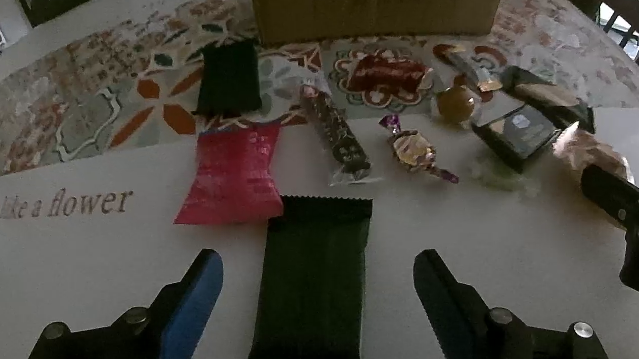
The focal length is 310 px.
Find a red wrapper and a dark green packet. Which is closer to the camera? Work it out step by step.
Red wrapper: pixel (372, 70), depth ~ 20.8 cm
Dark green packet: pixel (313, 274), depth ~ 13.3 cm
Compare the depths: 13.3 < 20.8
Answer: dark green packet
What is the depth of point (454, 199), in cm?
16.0
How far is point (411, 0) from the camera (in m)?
0.23
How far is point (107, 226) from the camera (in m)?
0.17
